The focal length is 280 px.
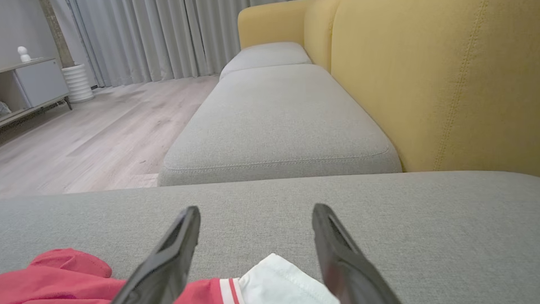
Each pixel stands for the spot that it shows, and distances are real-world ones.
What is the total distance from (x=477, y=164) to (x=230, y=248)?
49.3 centimetres

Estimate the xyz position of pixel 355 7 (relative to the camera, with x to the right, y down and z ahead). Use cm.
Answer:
(31.1, -52.9, 111.8)

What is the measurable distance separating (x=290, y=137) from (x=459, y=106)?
1.048ft

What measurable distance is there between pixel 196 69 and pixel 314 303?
3.838 metres

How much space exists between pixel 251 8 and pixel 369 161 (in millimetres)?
2703

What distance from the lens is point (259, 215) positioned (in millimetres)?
358

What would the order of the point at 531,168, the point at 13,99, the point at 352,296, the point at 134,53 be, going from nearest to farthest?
the point at 352,296, the point at 531,168, the point at 13,99, the point at 134,53

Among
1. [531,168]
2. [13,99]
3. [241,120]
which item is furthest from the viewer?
[13,99]

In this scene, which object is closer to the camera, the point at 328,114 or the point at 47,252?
the point at 47,252

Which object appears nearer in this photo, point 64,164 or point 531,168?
point 531,168

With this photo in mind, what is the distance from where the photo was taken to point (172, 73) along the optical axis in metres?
3.749

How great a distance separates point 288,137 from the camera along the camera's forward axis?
660mm

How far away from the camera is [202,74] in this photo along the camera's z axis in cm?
375.2

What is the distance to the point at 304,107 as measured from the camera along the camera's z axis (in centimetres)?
82.1

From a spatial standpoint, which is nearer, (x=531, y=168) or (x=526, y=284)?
(x=526, y=284)

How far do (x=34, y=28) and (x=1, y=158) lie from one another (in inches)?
67.93

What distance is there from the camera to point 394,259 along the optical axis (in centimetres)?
27.7

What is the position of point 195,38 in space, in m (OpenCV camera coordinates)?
(-0.922, -1.386, 3.589)

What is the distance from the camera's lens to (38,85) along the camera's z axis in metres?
2.368

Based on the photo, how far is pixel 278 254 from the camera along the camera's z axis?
0.950ft

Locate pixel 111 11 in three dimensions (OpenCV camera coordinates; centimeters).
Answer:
(-190.8, -168.7, 344.2)

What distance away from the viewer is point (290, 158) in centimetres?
60.7

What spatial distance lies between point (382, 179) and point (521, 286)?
225 mm
